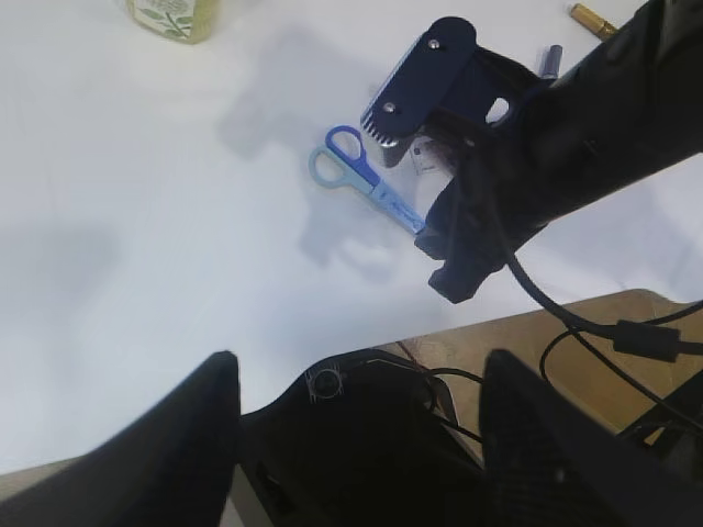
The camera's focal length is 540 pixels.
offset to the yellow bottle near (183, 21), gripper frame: 12 cm to the left / 8 cm up / 29 cm forward
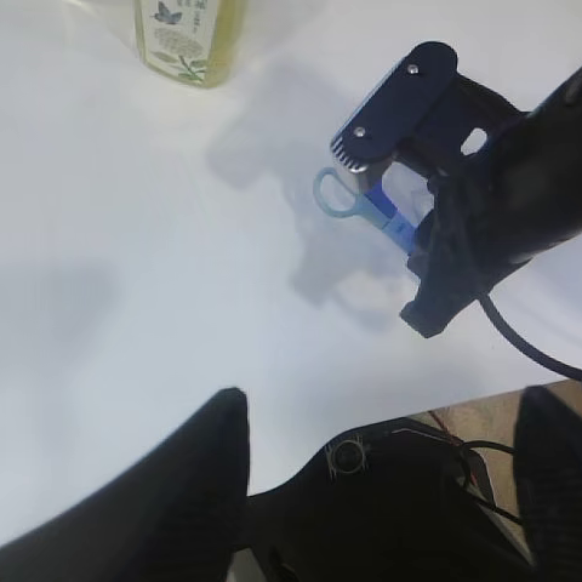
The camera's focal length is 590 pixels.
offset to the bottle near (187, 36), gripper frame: 11 cm to the left / 7 cm up / 27 cm forward
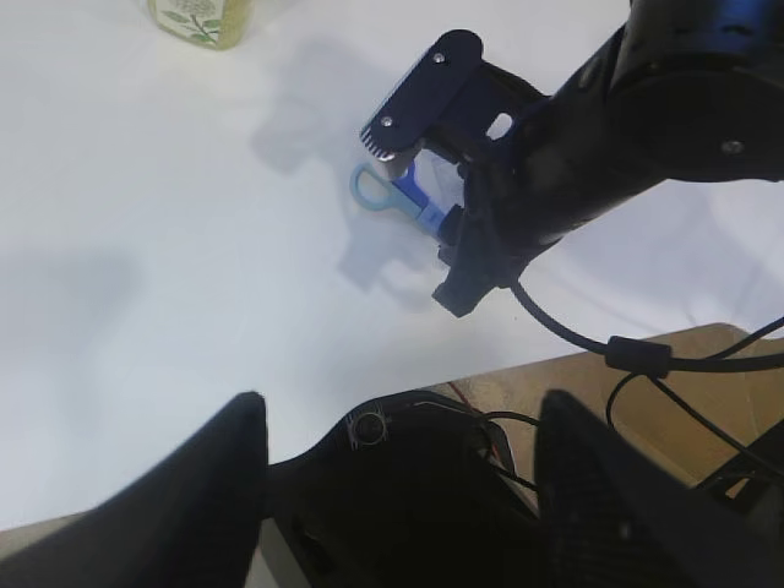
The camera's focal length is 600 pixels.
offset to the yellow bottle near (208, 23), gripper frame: 12 cm to the left / 8 cm up / 29 cm forward
